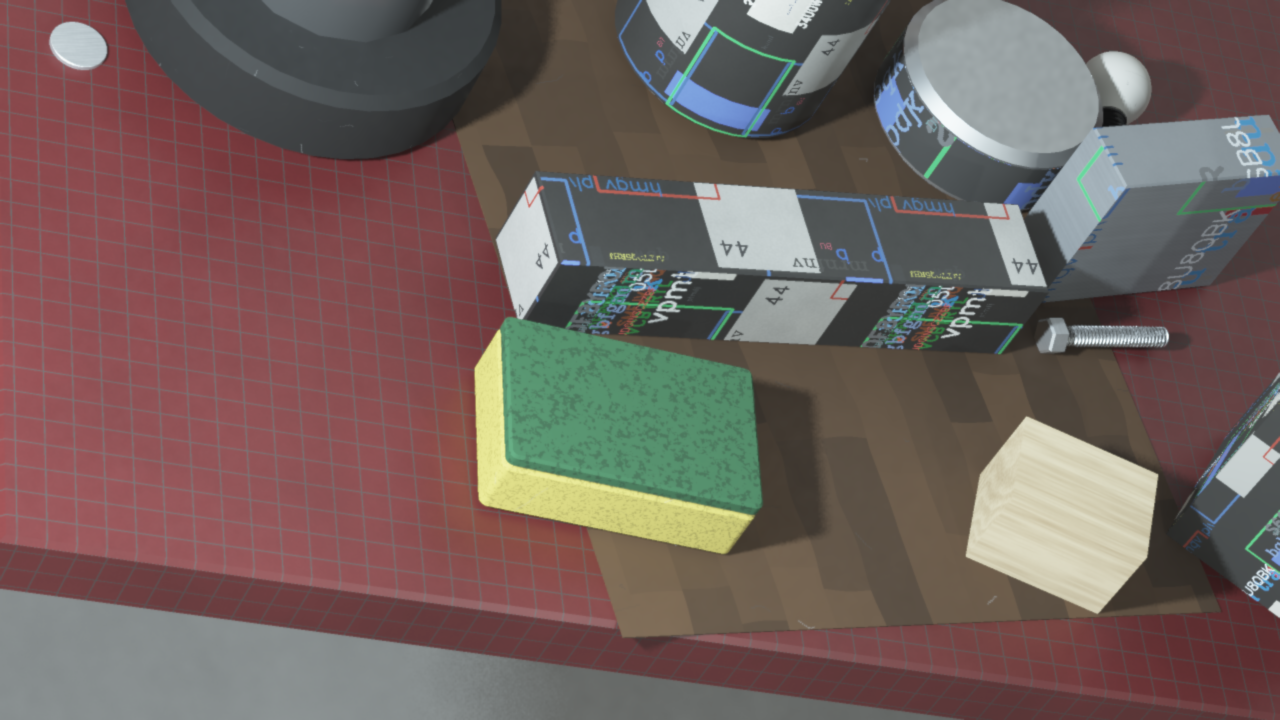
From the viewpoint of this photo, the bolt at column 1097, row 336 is 1.5 m away.
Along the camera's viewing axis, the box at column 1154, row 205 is 1.5 m out.
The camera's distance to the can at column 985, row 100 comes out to 1.5 m.
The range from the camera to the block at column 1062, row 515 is 1.4 m.
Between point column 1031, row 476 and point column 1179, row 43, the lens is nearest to point column 1031, row 476.
